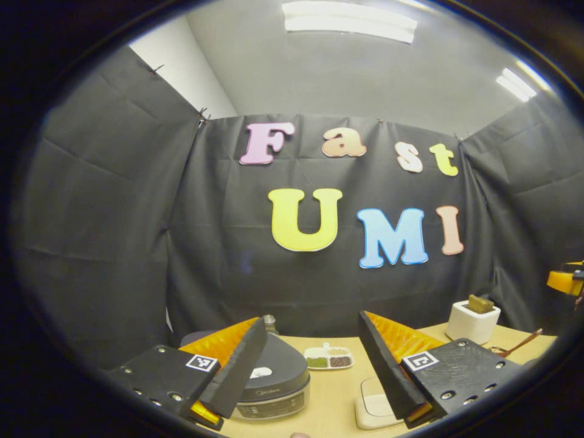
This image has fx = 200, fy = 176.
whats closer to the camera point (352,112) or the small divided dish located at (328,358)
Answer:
That would be the small divided dish located at (328,358).
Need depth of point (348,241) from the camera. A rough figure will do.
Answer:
86 cm.
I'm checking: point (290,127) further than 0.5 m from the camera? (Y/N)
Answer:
Y
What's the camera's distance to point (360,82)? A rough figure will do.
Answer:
169 cm.
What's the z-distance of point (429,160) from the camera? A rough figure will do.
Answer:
The depth is 97 cm.
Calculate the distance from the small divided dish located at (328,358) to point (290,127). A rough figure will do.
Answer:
Roughly 136 cm in a straight line.
